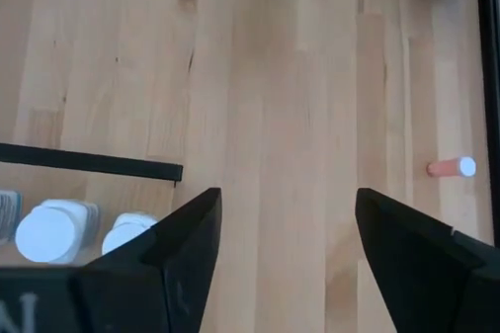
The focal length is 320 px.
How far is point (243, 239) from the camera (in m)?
0.40
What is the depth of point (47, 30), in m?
0.37
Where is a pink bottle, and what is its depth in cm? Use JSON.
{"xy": [453, 167], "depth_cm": 43.7}
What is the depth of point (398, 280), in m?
0.08
